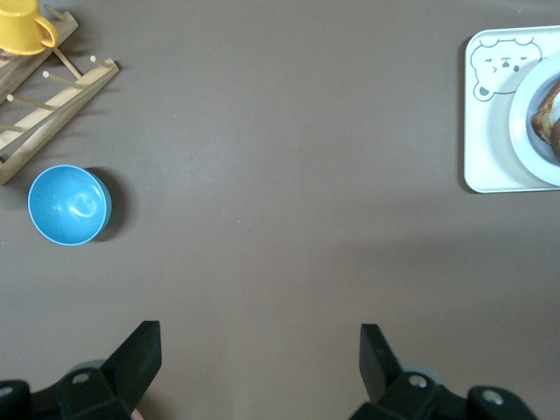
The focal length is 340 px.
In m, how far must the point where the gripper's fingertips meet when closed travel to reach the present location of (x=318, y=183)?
0.453

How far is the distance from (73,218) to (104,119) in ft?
0.613

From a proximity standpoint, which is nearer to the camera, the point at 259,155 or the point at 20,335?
the point at 259,155

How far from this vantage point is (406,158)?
587mm

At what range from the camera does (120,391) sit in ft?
0.376

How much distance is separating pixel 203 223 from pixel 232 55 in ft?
0.973

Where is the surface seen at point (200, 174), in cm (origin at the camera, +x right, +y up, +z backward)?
(-14.6, 7.0, -60.2)

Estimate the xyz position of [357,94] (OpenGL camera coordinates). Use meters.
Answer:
(0.128, 0.205, -0.580)

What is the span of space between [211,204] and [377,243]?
30.4cm

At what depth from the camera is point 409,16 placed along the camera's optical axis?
564mm

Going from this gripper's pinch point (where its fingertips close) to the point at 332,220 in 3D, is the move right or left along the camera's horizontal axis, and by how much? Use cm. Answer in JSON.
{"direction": "right", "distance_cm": 9.8}

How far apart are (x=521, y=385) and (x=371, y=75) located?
0.620 meters

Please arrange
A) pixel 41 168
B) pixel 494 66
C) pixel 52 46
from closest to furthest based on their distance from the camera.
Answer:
pixel 52 46, pixel 494 66, pixel 41 168

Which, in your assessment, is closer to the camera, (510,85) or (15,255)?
(510,85)

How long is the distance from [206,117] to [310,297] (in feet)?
1.212

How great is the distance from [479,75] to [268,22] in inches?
14.49

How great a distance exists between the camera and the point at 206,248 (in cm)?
61.5

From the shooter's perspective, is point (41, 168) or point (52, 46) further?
point (41, 168)

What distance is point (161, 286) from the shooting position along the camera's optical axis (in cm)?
62.5

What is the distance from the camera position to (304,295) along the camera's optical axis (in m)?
0.617

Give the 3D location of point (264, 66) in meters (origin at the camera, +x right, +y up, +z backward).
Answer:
(-0.031, 0.252, -0.581)

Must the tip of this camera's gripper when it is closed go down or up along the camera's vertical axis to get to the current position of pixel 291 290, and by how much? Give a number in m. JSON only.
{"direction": "down", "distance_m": 0.076}

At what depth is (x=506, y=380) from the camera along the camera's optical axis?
0.616 meters

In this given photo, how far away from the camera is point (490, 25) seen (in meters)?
0.561

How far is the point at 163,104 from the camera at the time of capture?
1.945 feet

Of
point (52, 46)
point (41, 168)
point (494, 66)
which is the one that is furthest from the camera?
point (41, 168)

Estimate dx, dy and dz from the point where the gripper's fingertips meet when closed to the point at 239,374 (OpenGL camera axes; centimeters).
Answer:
(-7.1, -24.0, -47.1)
